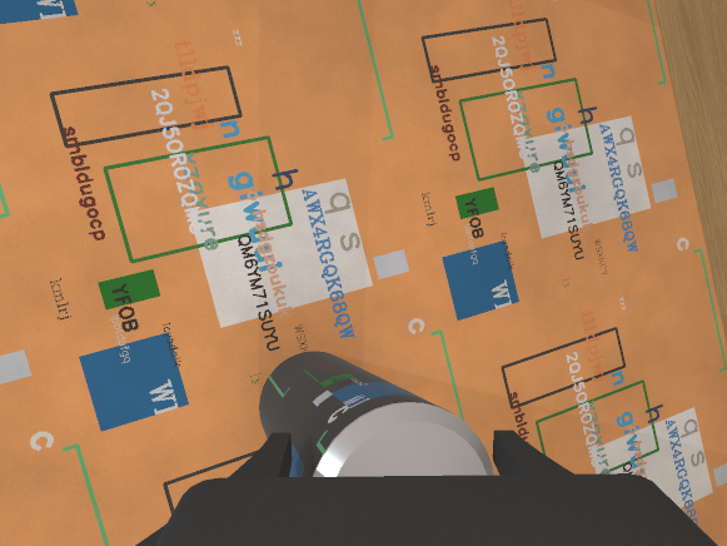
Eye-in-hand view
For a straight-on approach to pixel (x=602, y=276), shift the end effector five inches right and one inch up.
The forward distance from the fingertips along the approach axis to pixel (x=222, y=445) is four inches.
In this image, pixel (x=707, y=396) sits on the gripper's right.
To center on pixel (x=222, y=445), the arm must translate left.
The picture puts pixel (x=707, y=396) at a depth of thirteen inches.
